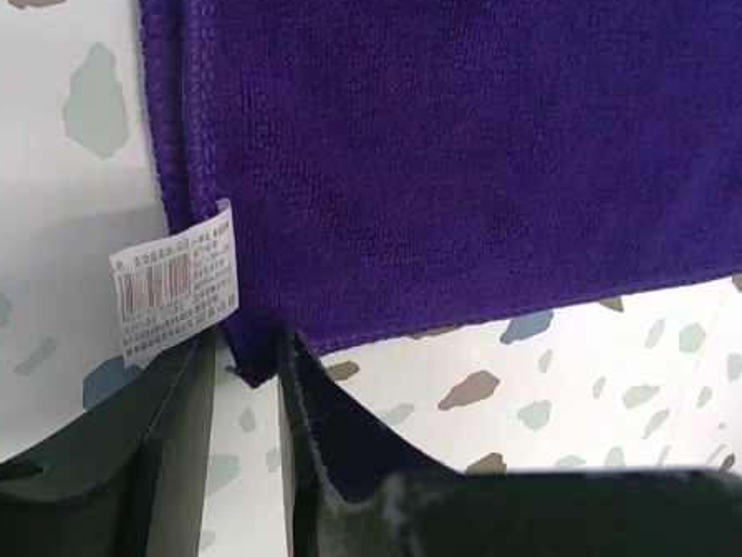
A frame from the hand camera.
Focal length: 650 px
Is the gripper lined up with the purple towel located at (x=476, y=70) to within 2.7 cm? (yes/no) Answer: No.
How far in front of the end effector tip, along its axis, is the purple towel located at (x=476, y=70)? Answer: 4.2 cm.
Where's the white care label located at (x=178, y=284) relative to the claw, left or right? Answer: Left.
